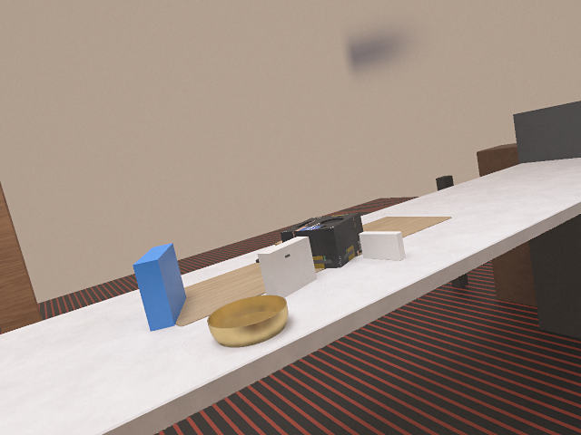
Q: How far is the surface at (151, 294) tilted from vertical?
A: ~0°.
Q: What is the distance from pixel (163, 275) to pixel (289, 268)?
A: ~19.5 cm.
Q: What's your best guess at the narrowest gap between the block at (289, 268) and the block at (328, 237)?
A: ~4.9 cm.
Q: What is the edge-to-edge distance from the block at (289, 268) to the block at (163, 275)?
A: ~14.5 cm.
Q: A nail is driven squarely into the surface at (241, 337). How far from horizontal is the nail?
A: ~11°.
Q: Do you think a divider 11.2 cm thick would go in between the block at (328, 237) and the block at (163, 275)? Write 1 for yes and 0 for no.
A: 1
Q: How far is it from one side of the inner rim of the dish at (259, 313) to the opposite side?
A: ~10.4 cm.
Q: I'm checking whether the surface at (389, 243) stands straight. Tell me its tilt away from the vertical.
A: ~0°.
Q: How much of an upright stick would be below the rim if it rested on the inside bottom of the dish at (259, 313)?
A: ~2.3 cm.
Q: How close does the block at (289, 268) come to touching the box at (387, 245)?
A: ~12.0 cm.
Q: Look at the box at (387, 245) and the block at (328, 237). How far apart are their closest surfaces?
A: ~2.0 cm.
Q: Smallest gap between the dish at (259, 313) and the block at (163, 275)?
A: ~9.0 cm.
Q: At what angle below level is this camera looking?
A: ~8°.
